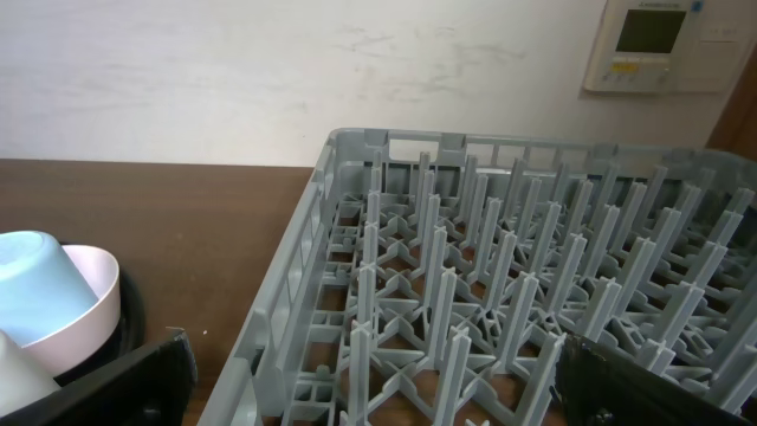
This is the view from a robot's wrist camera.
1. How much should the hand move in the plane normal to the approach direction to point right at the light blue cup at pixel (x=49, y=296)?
9.0 inches left, 3.6 inches down
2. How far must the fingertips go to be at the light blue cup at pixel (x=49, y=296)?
11.2 inches
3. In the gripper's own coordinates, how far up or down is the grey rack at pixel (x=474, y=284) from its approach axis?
5.7 inches down
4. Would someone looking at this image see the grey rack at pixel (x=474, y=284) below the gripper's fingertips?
no
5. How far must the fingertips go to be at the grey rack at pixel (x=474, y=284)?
11.5 inches
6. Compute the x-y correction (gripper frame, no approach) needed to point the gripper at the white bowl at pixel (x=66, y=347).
8.7 inches left, 5.1 inches down
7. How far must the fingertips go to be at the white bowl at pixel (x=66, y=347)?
11.3 inches
